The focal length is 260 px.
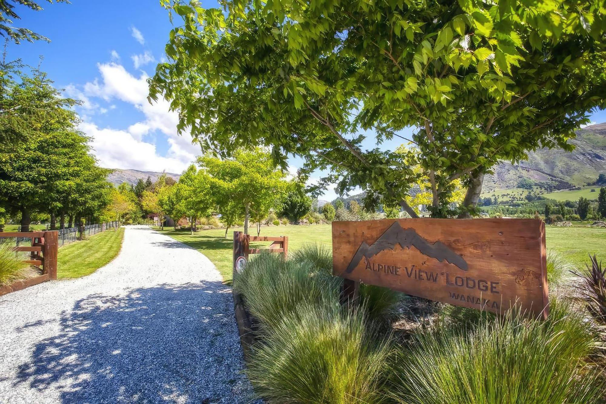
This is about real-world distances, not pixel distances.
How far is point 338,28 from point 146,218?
271ft

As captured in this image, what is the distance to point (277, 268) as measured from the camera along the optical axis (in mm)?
4957

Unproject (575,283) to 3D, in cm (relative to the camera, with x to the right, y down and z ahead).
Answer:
(435, 130, 409)

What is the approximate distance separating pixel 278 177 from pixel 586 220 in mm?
58088

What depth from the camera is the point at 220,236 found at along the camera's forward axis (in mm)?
26734

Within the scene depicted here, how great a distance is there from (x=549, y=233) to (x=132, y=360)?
32076 mm

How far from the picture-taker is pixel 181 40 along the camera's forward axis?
8.48 feet

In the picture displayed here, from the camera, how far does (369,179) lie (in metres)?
3.36

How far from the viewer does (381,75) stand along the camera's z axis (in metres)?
2.36

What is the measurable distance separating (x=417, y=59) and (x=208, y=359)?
404 centimetres

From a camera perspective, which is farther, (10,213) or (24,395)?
(10,213)

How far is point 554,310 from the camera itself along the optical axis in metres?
2.69

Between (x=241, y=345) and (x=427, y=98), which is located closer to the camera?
(x=427, y=98)

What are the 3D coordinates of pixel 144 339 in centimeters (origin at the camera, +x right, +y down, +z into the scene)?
(-246, 214, 397)

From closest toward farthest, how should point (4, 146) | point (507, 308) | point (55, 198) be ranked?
1. point (507, 308)
2. point (4, 146)
3. point (55, 198)

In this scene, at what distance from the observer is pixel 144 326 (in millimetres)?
4473

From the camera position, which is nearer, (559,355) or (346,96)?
(559,355)

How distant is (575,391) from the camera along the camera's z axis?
1487 mm

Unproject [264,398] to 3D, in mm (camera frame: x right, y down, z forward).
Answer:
(-382, 1959, 2547)

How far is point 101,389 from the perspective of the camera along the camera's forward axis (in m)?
2.80

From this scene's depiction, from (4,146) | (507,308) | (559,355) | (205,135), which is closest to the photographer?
(559,355)

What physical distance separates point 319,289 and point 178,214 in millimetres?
34445

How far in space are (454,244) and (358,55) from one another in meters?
2.09
